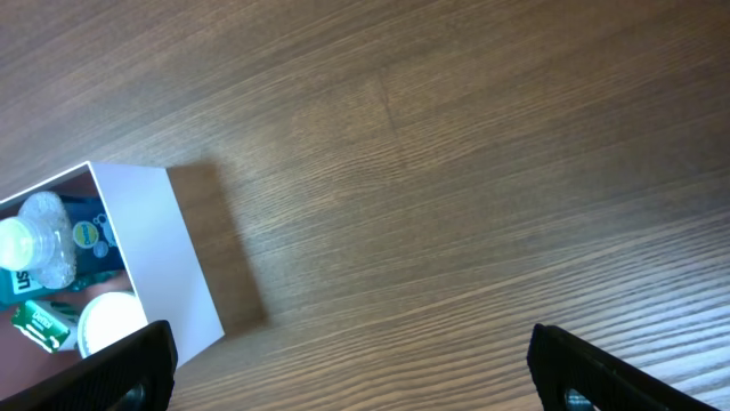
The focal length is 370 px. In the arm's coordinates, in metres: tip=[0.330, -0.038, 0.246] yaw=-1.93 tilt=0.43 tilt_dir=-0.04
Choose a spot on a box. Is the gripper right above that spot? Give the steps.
Box: at (132, 187)
Spot straight below the gripper: (402, 235)
Gap right in the picture ≈ -0.244 m
Gap up in the picture ≈ 0.044 m
Picture right, in the arm's axes = (cos(yaw), sin(yaw)) = (cos(-1.93), sin(-1.93)) = (-0.352, -0.936)
Picture up, in the arm's axes = (-sin(yaw), cos(yaw)) = (0.936, -0.352)
Move = gap right × picture right + gap up × picture up = -0.244 × (-0.352, -0.936) + 0.044 × (0.936, -0.352) = (0.127, 0.213) m
New position = tip + move = (0.330, -0.038) + (0.127, 0.213) = (0.457, 0.175) m
Distance to move = √(0.127² + 0.213²) = 0.248 m
Lined up (within 0.02 m)? 0.248 ≥ 0.02, so no
